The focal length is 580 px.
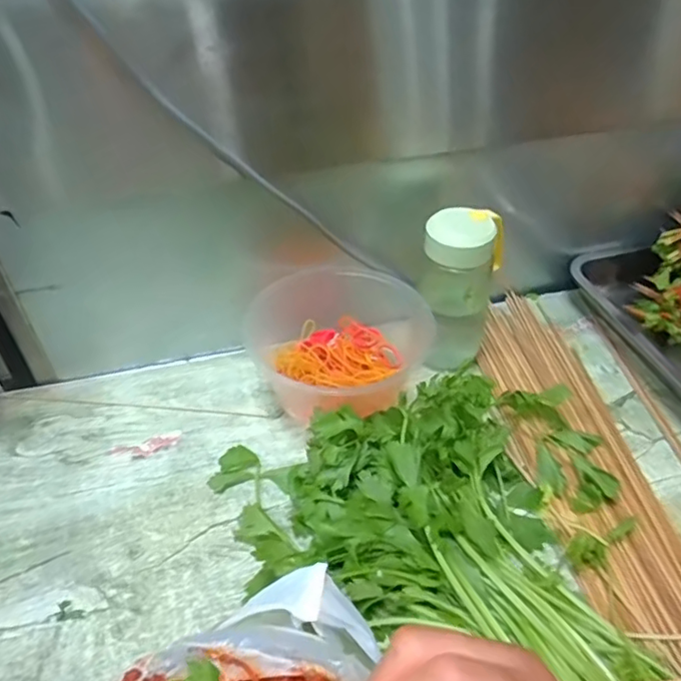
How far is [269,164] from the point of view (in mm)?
962

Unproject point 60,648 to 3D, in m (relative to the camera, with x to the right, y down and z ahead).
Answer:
(-0.195, 0.215, 0.408)

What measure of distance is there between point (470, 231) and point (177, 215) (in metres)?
0.296

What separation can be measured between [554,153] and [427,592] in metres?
0.530

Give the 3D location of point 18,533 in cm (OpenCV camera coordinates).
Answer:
(-26.0, 15.6, 47.3)

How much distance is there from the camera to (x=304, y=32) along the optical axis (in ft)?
2.802

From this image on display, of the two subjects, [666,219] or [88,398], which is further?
[666,219]

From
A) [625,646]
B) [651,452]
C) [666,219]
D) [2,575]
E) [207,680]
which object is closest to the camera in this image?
[207,680]

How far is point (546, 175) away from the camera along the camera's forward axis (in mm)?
703

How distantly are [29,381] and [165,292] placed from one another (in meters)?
0.161

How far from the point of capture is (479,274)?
1.780ft

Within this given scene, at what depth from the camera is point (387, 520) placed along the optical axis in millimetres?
434

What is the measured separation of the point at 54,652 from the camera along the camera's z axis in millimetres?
407

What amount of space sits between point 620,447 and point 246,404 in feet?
1.155

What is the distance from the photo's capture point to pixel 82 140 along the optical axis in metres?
0.559

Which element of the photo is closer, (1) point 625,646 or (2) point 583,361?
(1) point 625,646

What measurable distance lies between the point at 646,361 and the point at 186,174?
50.1 centimetres

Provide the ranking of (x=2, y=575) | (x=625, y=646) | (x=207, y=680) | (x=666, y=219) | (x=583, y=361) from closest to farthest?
(x=207, y=680) < (x=625, y=646) < (x=2, y=575) < (x=583, y=361) < (x=666, y=219)

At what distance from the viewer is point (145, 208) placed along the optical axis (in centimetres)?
59.7

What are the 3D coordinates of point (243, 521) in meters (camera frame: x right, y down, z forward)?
(-0.079, 0.147, 0.477)

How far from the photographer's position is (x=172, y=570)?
0.450 m

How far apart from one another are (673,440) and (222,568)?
421 mm

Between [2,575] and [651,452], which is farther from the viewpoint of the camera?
[651,452]
